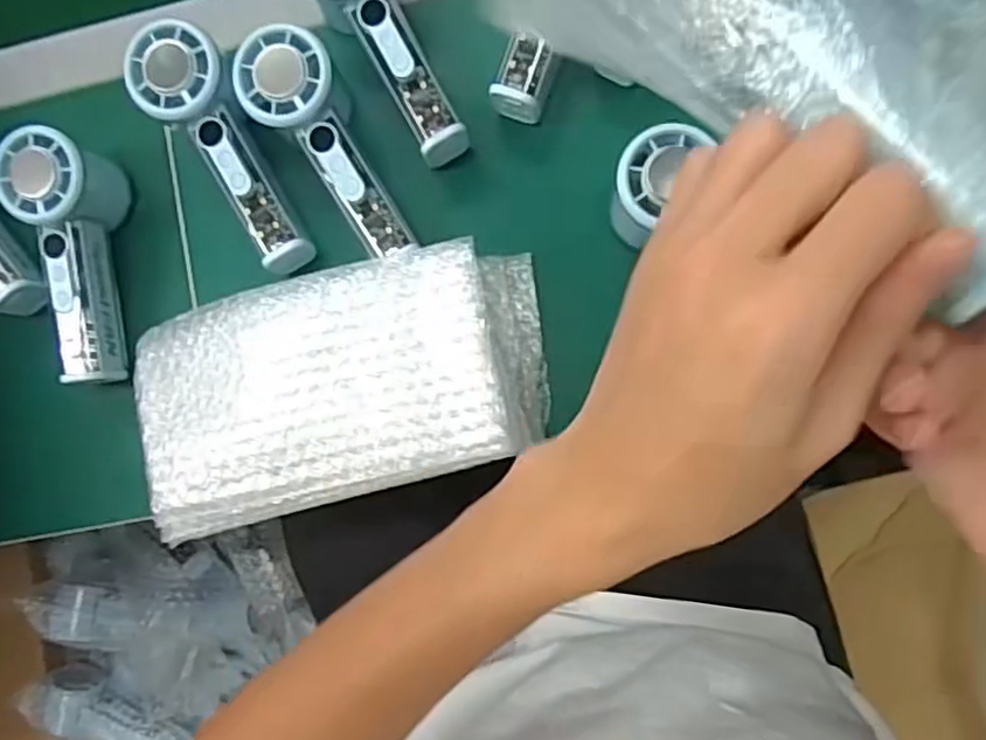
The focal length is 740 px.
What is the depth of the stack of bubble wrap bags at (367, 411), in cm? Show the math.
Edge pixels: (140, 437), (539, 330)
Real size ≈ 25.0 cm
Size in pixels = √((539 − 140)² + (437 − 330)²) = 413 px
Depth = focal length × real size ÷ size in pixels = 740 × 25.0 ÷ 413 = 44.8 cm
